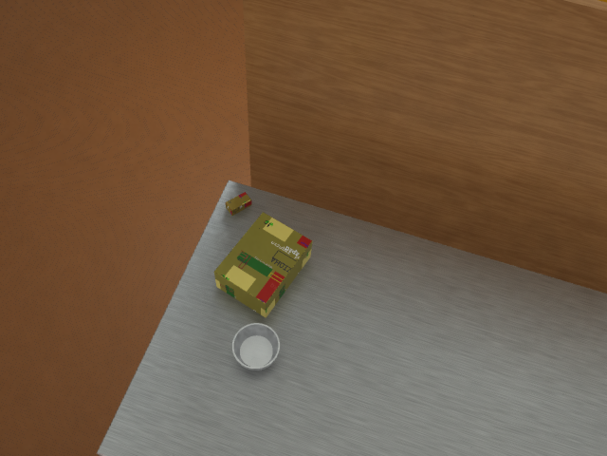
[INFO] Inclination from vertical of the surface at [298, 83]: 0°
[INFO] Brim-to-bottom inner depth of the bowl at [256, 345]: 1.3 inches
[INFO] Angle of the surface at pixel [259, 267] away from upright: 90°
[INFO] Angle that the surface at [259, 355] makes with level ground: 0°
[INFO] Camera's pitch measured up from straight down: 31°
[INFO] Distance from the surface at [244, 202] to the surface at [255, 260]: 6.8 inches
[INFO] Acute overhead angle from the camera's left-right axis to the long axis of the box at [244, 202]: 35°
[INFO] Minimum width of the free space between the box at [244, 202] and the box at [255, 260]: 2.5 inches
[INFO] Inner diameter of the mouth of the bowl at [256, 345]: 3.2 inches
